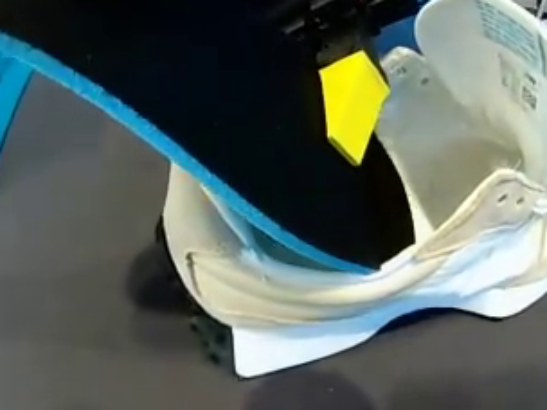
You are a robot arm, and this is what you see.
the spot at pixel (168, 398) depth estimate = 18.3 cm
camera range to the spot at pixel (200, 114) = 8.7 cm
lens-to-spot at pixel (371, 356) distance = 18.6 cm
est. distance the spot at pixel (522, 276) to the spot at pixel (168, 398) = 20.4 cm
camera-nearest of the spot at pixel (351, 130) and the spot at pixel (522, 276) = the spot at pixel (351, 130)
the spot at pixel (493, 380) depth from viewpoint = 16.7 cm
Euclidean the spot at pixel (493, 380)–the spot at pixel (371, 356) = 7.3 cm
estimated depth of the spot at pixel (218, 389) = 18.4 cm
